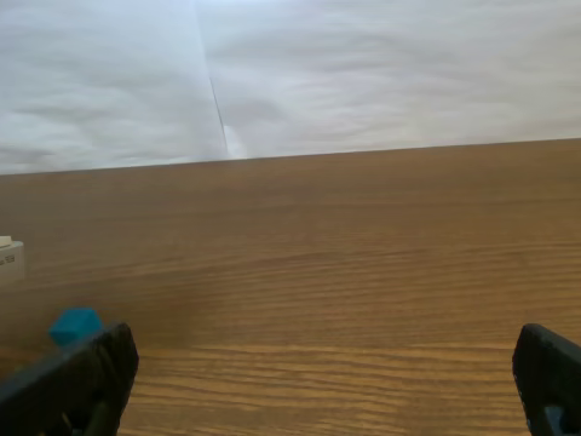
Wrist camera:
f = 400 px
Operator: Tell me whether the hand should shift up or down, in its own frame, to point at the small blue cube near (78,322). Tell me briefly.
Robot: Move down.
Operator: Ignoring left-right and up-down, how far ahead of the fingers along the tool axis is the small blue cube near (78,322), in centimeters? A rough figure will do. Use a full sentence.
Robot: Along the gripper's pointing direction, the small blue cube near (78,322) lies ahead of the fingertips by 18 centimeters.
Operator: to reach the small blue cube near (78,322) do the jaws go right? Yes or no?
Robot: No
